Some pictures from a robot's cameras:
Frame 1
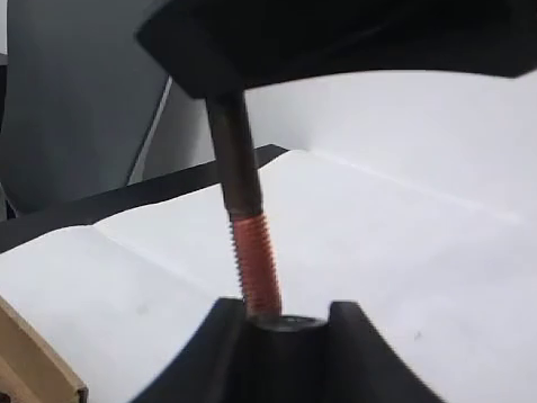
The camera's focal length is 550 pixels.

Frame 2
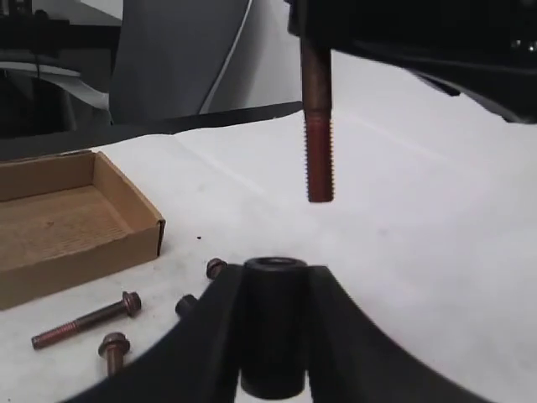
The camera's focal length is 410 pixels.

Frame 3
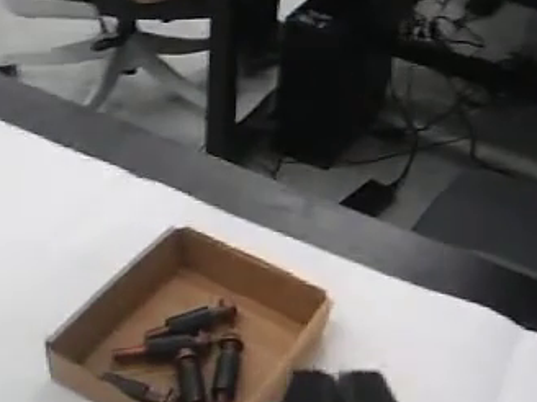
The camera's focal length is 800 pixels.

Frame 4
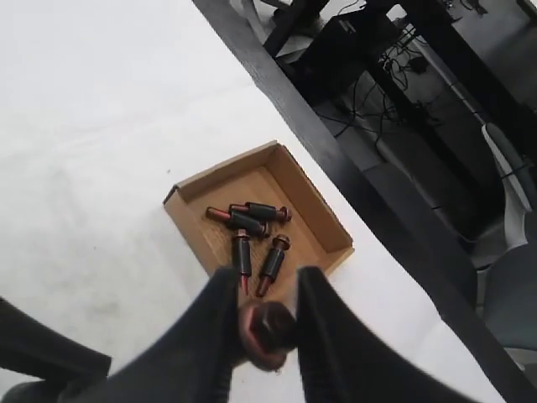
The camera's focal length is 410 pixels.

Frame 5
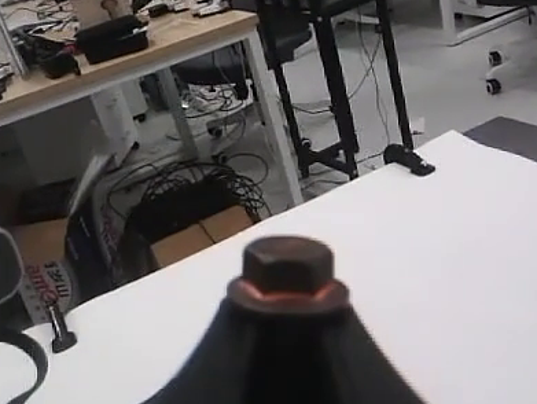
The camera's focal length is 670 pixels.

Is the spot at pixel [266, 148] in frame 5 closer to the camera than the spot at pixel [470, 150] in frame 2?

Nope.

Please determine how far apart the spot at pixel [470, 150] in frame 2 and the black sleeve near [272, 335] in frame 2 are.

27.9 in.

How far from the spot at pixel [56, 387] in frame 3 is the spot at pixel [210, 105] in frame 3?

50.0 in.

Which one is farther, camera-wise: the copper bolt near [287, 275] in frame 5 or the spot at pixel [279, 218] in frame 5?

The spot at pixel [279, 218] in frame 5.

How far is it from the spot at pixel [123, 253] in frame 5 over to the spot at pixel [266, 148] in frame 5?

36.5 in.

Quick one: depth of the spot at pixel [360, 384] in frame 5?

3.5 in.

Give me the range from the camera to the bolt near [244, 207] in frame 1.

4.9 in.

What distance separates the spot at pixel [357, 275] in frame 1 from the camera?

21.0 in.

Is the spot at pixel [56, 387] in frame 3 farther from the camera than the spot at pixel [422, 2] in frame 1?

Yep.

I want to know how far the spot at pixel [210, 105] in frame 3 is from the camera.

72.0 in.

